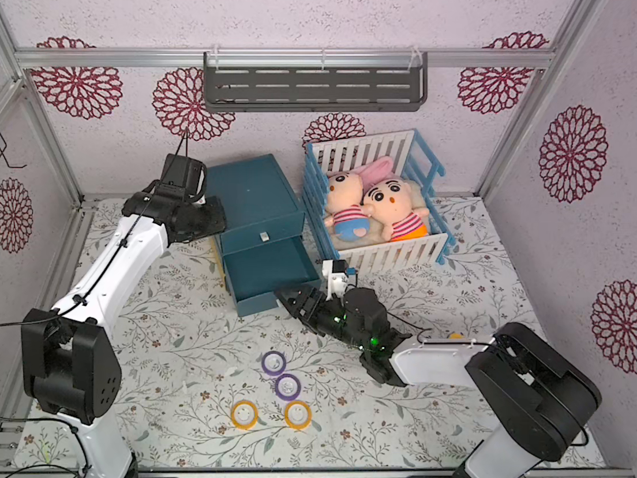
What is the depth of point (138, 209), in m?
0.611
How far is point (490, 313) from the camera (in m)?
1.000
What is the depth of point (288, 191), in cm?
94.1
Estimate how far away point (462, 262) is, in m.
1.099
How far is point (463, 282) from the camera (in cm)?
105.5
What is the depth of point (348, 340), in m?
0.759
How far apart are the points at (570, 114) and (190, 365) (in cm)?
99.3
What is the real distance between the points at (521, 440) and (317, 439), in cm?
41.4
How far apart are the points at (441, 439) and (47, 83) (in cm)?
114.9
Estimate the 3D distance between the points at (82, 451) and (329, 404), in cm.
48.1
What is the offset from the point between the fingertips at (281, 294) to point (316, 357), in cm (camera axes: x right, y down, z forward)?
7.8, 14.3, 5.4
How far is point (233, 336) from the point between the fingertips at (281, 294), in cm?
17.3
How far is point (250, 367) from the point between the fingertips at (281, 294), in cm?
17.8
